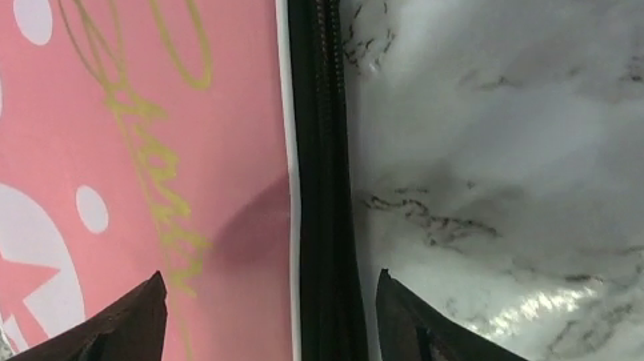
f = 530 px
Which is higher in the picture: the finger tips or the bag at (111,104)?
The bag at (111,104)

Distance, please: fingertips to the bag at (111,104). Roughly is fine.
Approximately 9 centimeters

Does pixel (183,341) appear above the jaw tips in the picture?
No

